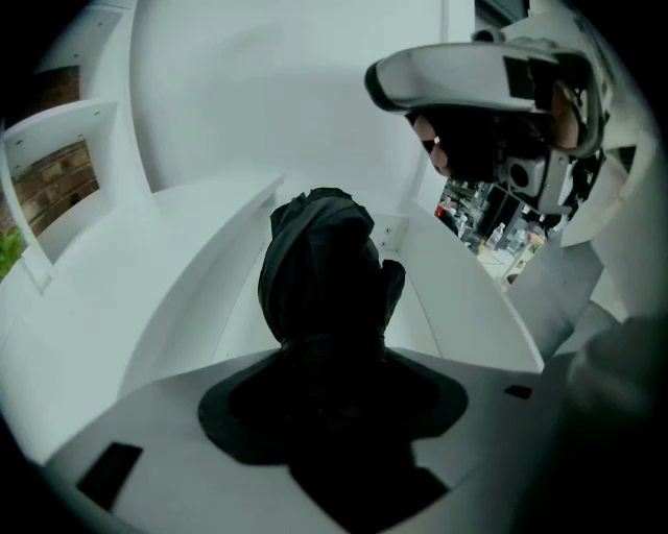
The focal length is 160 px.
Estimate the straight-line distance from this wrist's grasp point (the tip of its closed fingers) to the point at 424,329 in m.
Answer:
0.157

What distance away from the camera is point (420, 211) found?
0.261 metres

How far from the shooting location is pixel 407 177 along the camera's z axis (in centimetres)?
43.4

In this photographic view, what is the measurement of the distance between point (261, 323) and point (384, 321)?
165 mm

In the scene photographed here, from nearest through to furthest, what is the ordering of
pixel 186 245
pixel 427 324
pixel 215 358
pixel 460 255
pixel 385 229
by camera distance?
pixel 186 245 < pixel 215 358 < pixel 460 255 < pixel 427 324 < pixel 385 229

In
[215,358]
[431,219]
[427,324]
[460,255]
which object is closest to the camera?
[215,358]

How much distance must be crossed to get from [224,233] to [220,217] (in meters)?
0.026

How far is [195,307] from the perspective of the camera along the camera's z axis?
12.3cm

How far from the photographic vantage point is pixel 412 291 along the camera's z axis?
25.1 centimetres

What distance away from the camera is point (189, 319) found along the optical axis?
0.114 m

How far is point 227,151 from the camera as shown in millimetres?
352

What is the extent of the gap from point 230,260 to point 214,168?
436 millimetres

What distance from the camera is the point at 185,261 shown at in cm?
9.2

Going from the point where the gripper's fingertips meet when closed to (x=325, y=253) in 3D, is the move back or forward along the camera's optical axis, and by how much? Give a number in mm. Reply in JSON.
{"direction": "back", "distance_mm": 29}

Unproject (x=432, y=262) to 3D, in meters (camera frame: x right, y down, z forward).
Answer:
(0.156, -0.011, 0.222)

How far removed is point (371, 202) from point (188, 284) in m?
0.523

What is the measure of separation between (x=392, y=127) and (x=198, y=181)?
2.068 feet

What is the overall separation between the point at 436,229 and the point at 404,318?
0.483 feet

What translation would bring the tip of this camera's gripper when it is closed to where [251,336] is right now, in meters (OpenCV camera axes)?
(-0.110, 0.031, 0.066)

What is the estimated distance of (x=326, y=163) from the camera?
0.408 metres

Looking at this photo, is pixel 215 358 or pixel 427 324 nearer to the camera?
pixel 215 358

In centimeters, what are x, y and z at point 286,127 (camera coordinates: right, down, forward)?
(-12.4, -38.2, 33.2)

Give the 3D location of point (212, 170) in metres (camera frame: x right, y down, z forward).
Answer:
(-0.384, -0.316, 0.383)

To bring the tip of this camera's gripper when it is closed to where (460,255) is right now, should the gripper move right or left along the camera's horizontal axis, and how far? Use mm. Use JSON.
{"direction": "right", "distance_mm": 157}

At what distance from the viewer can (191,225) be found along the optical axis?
0.130 metres

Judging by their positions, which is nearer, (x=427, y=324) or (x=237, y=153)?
(x=427, y=324)
